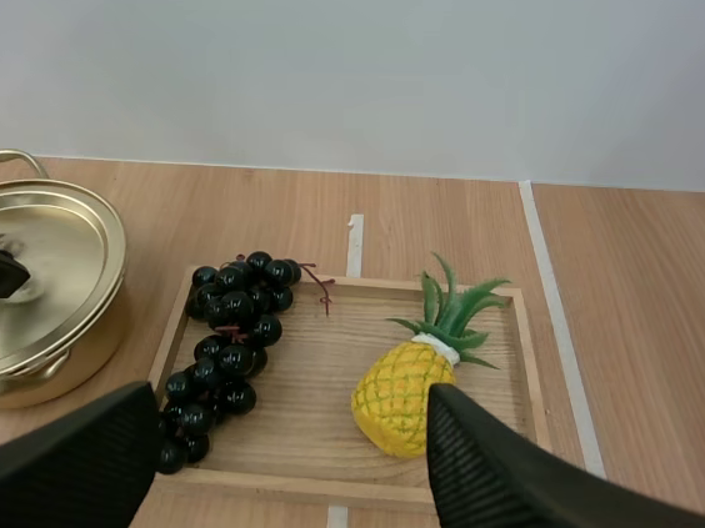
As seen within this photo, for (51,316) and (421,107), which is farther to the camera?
(421,107)

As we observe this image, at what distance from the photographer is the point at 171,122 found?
45.6 centimetres

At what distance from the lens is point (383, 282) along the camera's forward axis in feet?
1.229

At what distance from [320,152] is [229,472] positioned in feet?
0.994

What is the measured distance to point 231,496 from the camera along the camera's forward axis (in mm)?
297

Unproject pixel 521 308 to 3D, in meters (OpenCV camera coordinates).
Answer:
(0.126, 0.034, 0.362)

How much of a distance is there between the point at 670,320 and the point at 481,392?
0.178m

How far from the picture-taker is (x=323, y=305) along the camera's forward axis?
0.379 metres

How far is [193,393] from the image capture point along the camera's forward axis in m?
0.296

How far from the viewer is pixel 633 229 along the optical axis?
0.450 meters

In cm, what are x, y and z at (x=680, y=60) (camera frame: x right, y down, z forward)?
(25.7, -16.0, 38.3)

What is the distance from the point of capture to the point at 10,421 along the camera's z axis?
0.324 meters

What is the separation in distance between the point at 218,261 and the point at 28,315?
0.153m

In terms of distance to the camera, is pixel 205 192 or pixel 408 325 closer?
pixel 408 325

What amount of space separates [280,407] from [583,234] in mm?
311

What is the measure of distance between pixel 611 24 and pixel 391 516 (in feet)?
1.248

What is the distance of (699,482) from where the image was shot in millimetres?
308

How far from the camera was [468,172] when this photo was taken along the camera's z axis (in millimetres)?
484

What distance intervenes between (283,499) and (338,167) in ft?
1.023

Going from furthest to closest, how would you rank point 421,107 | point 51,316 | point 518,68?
point 421,107, point 518,68, point 51,316

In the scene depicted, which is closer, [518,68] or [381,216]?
[518,68]

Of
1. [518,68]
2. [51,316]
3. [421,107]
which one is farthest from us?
[421,107]

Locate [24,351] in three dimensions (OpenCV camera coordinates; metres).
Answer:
(-0.189, 0.051, 0.275)
